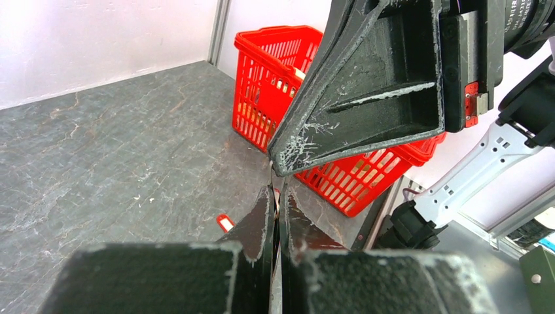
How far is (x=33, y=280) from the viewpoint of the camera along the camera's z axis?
371 mm

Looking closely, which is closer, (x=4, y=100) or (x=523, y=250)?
(x=4, y=100)

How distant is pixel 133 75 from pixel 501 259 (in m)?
1.078

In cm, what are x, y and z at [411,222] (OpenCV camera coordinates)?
(23.7, 11.9, 51.3)

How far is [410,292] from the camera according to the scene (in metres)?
0.030

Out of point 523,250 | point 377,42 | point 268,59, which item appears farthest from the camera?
point 523,250

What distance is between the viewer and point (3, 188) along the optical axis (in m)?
0.442

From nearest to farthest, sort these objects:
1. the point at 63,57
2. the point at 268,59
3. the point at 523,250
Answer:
the point at 268,59 → the point at 63,57 → the point at 523,250

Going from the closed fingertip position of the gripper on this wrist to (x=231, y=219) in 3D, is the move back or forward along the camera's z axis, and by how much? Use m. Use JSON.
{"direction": "forward", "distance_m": 0.392}

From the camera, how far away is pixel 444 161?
30.12 inches

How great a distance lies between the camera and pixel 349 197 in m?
0.617

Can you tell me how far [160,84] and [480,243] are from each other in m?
0.954

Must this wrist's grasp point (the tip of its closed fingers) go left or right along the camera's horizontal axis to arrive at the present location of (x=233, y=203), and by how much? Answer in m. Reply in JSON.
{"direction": "left", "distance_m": 0.096}

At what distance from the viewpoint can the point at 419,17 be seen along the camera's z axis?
0.120 metres

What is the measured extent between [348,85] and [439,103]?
0.137 feet

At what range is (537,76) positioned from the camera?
0.374m

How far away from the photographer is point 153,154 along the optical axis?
1.940ft

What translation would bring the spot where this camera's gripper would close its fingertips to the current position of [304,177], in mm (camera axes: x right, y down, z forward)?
(55, 28, 513)

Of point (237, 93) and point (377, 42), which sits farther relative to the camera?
point (237, 93)

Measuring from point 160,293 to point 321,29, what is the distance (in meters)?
0.851

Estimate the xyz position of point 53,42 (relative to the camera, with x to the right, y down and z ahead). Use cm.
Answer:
(-46.5, -23.4, 56.9)

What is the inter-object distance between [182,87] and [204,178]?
346 millimetres

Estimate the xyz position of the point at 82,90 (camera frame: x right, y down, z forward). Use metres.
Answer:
(-0.469, -0.158, 0.659)

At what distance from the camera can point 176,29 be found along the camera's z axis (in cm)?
80.9

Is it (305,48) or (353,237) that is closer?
(353,237)

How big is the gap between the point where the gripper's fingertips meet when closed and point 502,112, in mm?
416

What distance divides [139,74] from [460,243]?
957mm
